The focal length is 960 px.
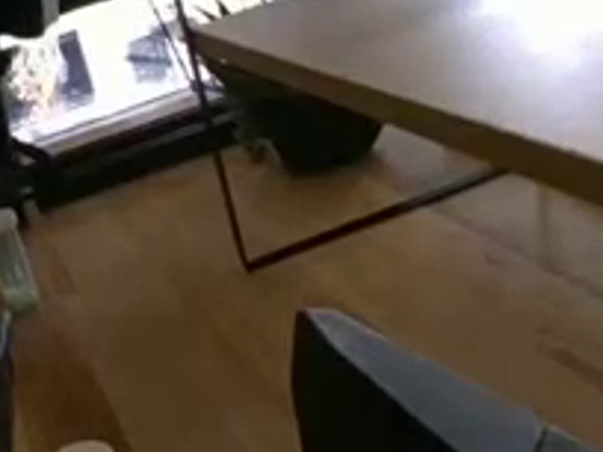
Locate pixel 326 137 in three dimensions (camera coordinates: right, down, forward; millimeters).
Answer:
(14, -62, 682)

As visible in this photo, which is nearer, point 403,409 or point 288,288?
point 403,409

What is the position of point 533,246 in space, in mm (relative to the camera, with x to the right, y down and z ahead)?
(116, 10, 542)

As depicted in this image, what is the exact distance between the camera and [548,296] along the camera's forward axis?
19.45 inches

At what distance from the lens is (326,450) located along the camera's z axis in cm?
9.9

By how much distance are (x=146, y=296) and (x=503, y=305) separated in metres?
0.20

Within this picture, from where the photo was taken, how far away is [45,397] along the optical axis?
0.48 m

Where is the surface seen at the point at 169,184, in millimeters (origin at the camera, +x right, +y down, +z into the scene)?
(-101, -32, 730)

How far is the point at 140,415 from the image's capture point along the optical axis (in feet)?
1.50

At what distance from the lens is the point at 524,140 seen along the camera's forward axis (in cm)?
27.4

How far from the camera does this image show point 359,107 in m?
0.35

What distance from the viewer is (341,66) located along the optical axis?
1.242 ft

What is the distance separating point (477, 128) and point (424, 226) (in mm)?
297

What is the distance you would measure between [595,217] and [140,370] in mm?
258

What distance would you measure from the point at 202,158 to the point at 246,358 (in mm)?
317

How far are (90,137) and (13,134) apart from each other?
0.07 meters

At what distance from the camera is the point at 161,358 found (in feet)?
1.64

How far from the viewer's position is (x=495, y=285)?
51.4cm
